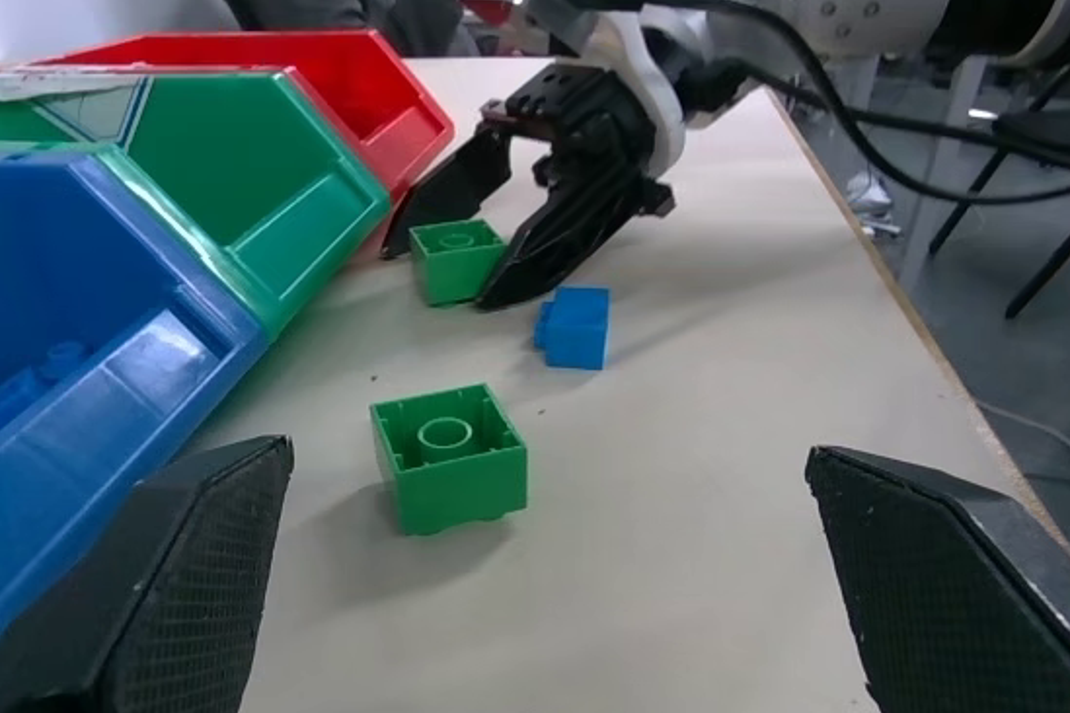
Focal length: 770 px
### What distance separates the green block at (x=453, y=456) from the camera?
About 189 millimetres

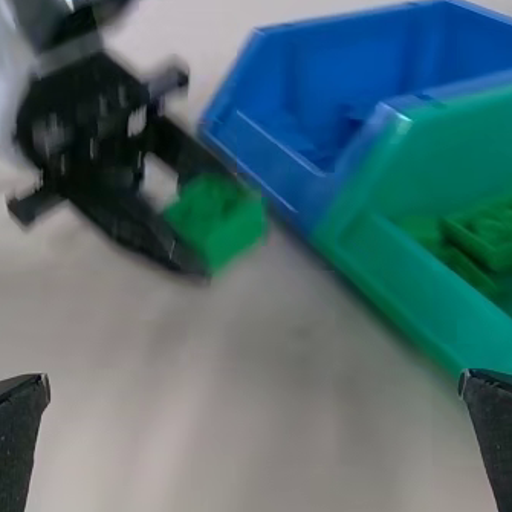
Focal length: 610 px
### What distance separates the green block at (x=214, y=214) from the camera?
About 246 millimetres

